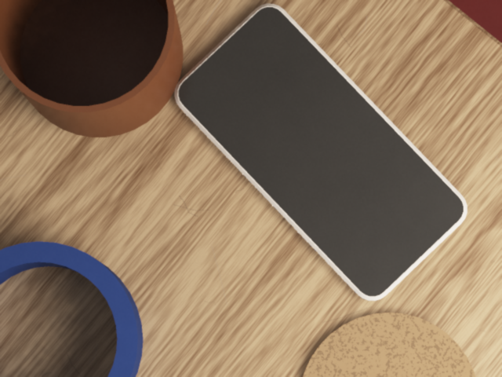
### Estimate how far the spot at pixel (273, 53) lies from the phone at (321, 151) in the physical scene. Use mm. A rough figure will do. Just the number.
56

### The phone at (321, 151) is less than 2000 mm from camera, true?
yes

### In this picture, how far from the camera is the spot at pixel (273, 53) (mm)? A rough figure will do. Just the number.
1091

